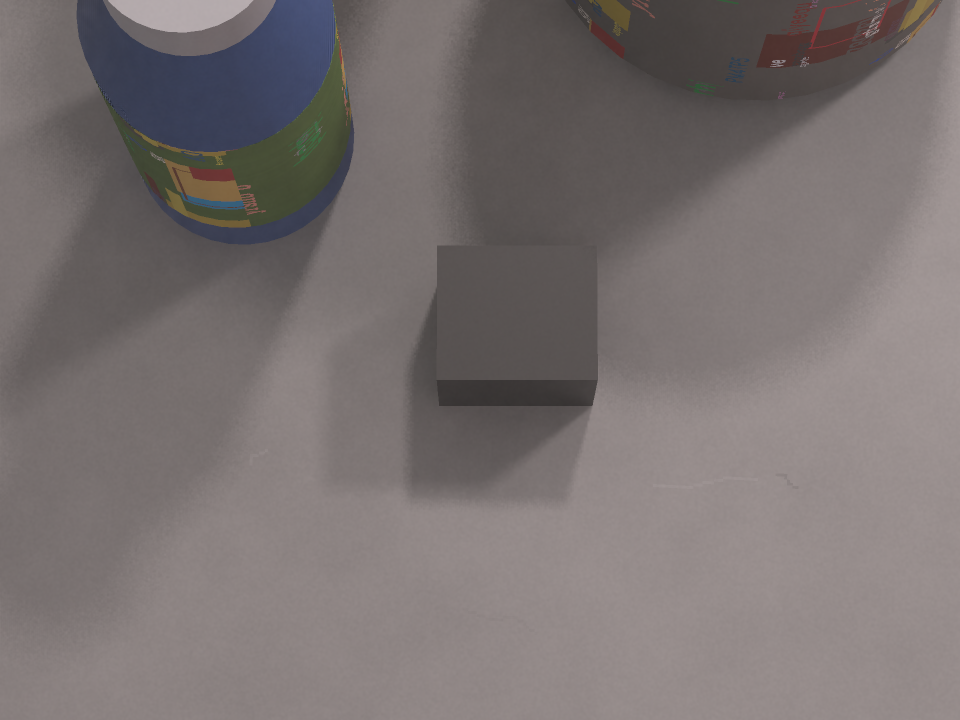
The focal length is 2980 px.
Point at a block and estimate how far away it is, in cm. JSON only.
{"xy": [517, 325], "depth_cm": 54.6}
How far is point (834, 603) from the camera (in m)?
0.566
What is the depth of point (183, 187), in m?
0.538
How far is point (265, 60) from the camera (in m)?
0.485
